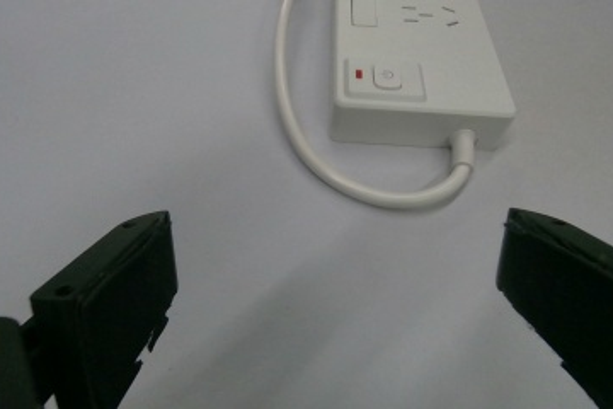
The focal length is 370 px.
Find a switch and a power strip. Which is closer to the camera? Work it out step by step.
Switch: at (365, 17), depth ≈ 20.6 cm
Power strip: at (421, 89), depth ≈ 17.4 cm
Comparison: 17.4 < 20.6
Closer: power strip
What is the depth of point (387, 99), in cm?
17.2
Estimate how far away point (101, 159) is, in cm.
18.2
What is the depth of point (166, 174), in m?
0.178
